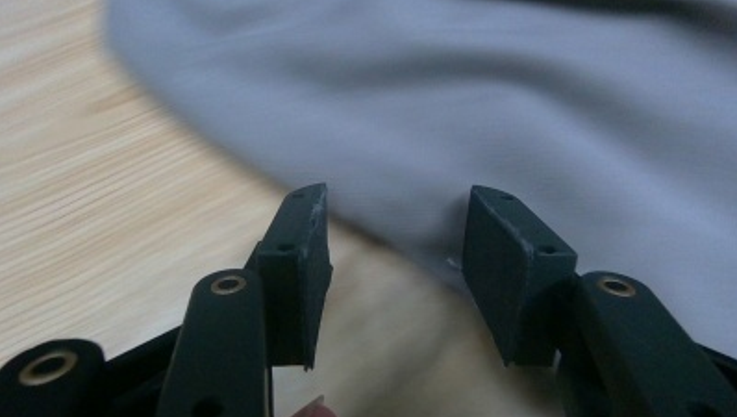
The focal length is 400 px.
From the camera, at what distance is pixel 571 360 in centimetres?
6.9

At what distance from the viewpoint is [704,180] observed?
0.108 meters

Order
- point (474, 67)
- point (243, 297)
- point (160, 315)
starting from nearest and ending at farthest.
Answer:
point (243, 297) → point (160, 315) → point (474, 67)

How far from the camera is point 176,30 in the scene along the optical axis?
17.2cm

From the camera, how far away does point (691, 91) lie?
4.92 inches

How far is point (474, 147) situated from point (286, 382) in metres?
0.083

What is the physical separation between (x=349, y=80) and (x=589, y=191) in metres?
0.089

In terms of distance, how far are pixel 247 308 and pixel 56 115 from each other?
141mm

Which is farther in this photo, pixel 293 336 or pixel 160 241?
pixel 160 241

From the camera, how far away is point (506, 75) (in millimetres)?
135

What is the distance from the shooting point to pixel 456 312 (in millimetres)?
110

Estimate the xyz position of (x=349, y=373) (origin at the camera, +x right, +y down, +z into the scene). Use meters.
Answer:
(-0.005, 0.042, 0.102)

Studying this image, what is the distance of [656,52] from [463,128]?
0.079 meters

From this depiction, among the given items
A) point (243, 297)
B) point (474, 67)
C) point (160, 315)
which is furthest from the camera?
point (474, 67)

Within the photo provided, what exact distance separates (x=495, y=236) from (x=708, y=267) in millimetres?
55

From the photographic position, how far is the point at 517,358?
3.01 inches

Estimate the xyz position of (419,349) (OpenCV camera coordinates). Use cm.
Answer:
(1.3, 3.7, 10.5)

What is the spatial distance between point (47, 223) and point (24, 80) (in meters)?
0.076

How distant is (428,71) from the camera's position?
140mm

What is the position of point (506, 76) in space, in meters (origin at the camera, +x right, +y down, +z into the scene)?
(0.046, -0.044, 0.135)

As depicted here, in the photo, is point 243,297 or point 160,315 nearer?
point 243,297

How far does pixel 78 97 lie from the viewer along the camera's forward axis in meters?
0.154

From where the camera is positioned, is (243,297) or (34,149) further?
(34,149)
